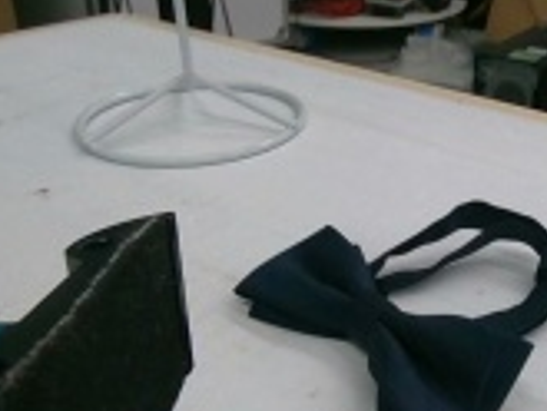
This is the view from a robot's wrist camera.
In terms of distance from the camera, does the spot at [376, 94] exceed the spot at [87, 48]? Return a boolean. false
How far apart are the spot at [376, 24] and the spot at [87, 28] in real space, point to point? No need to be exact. 238 centimeters
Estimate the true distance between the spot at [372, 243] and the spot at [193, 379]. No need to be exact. 11 centimeters
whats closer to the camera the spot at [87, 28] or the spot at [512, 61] the spot at [87, 28]
